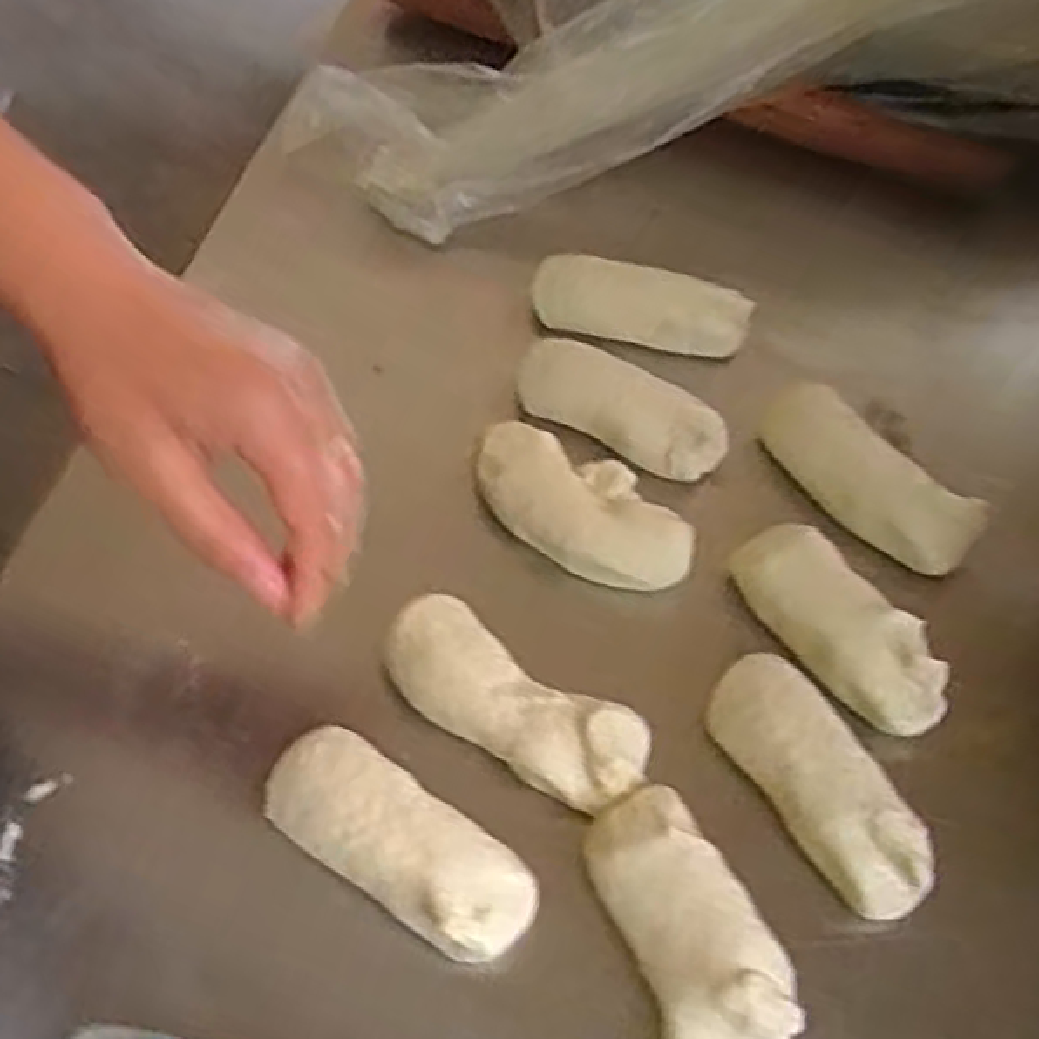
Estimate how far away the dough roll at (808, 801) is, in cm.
41.7
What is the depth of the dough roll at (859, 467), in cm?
50.5
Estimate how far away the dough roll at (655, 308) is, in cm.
56.4
